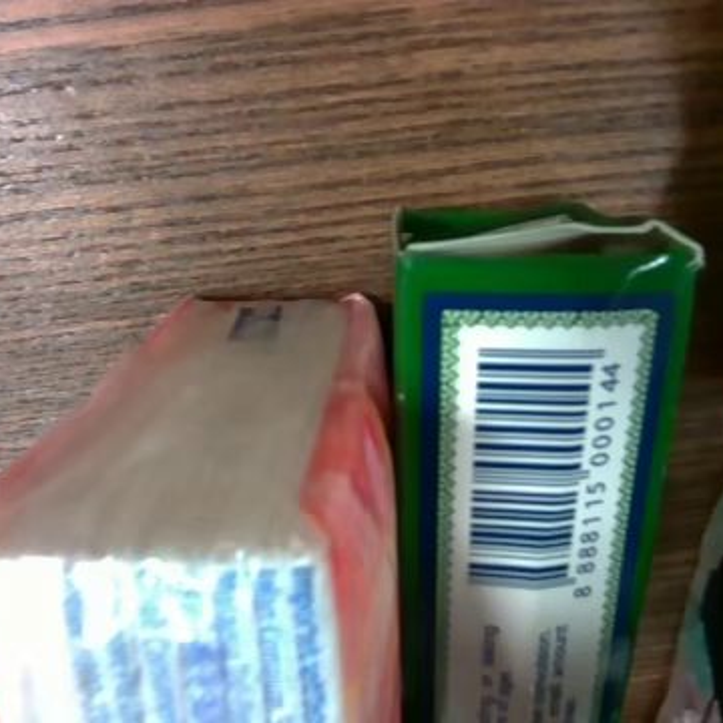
Question: What's the distance from the claw tips to the red box located at (187,525)?
Answer: 5.8 centimeters

Question: Tell me the gap between the fingertips and the green box located at (539,442).
Answer: 4.0 centimeters

